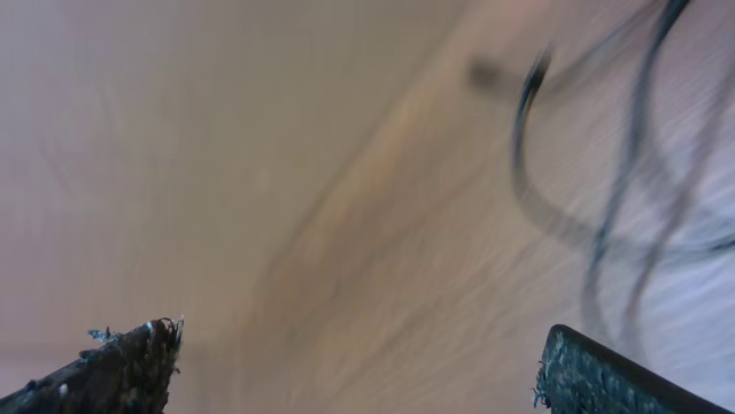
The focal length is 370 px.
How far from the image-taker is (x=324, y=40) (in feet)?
1.318

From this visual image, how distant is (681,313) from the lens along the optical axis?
0.705 feet

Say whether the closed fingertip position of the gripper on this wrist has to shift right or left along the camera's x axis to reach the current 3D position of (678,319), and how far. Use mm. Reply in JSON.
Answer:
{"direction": "right", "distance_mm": 184}

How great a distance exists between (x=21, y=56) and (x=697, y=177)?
0.565 meters

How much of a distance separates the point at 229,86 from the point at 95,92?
0.140 meters

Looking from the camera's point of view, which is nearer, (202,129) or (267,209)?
(202,129)

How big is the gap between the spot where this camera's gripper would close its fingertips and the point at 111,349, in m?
0.055

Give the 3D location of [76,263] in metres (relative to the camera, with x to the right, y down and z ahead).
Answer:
(-0.504, 0.103, 0.646)

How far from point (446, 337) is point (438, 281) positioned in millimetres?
54

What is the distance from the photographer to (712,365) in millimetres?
201

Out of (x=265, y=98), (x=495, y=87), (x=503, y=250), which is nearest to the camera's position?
(x=503, y=250)

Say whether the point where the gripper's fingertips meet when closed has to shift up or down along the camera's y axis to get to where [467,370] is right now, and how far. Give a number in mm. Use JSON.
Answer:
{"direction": "down", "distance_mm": 112}

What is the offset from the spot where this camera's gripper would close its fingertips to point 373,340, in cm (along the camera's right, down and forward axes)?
(1.2, 12.8, 35.2)

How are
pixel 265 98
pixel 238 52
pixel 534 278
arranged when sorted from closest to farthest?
pixel 534 278 → pixel 238 52 → pixel 265 98

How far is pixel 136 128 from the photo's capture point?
447 mm

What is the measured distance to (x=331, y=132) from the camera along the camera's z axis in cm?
50.9

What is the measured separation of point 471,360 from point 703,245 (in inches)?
7.54

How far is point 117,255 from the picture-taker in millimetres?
648

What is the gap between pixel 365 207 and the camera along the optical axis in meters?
0.511

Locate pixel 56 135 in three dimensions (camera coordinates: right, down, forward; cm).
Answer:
(-36.2, -8.3, 43.4)

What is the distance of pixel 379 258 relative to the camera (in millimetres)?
466

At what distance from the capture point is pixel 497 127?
0.349 metres

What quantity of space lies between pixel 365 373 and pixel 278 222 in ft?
1.003

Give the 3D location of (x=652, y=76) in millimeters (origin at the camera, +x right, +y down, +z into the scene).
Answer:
(194, -87, 248)

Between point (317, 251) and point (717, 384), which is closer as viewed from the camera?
point (717, 384)

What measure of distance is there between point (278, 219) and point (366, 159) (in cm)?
20.9

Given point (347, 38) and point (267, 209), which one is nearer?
point (347, 38)
